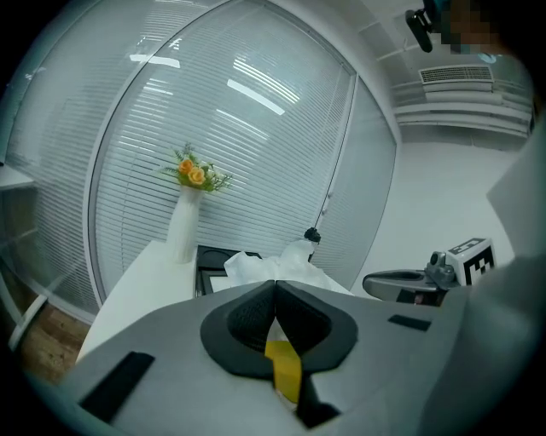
- Quick one: depth of the white crumple at (274, 266)? Use centimeters. Tell me briefly.
- The z-distance from the camera to the white crumple at (274, 266) is 12.2cm.
- Please determine how far apart pixel (311, 122) and pixel (258, 165) are. Use centimeters. Tell me briefly.
- The distance from pixel (311, 122) to pixel (258, 165) is 40.0cm.
- Compare the depth of pixel (286, 208) and pixel (169, 301). Which is farther? Tell me briefly.
- Between pixel (169, 301) and pixel (286, 208), the one that lies farther from the camera is pixel (286, 208).
- I want to know how far pixel (377, 209) is from pixel (286, 208). Use centimeters. Tell me briefly.
- Between pixel (377, 209) and pixel (286, 208), the distance is 114.7cm.
- By how much does the camera's distance to pixel (377, 209) exceed its distance to pixel (311, 122)? Use centimeters. Tell me briefly.
- The difference in camera distance, pixel (377, 209) minus pixel (311, 122), is 56.0cm.
